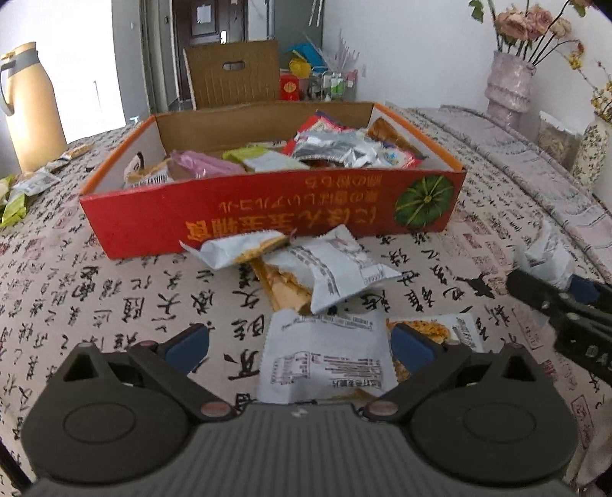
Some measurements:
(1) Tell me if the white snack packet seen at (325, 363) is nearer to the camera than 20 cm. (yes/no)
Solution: Yes
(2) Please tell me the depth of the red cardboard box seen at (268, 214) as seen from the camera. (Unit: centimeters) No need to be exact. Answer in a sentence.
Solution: As far as I can tell, the red cardboard box seen at (268, 214) is 21 cm from the camera.
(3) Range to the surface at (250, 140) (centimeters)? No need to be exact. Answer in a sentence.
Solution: The range from the camera to the surface at (250, 140) is 38 cm.
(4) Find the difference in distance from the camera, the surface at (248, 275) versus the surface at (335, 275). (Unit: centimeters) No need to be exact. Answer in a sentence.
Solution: Subtracting the depth of the surface at (335, 275) from that of the surface at (248, 275) gives 6 cm.
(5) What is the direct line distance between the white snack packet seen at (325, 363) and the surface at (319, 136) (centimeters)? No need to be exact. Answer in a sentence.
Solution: The straight-line distance between the white snack packet seen at (325, 363) and the surface at (319, 136) is 22 cm.
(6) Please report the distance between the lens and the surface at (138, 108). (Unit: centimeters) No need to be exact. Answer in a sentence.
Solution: The surface at (138, 108) is at a depth of 239 cm.
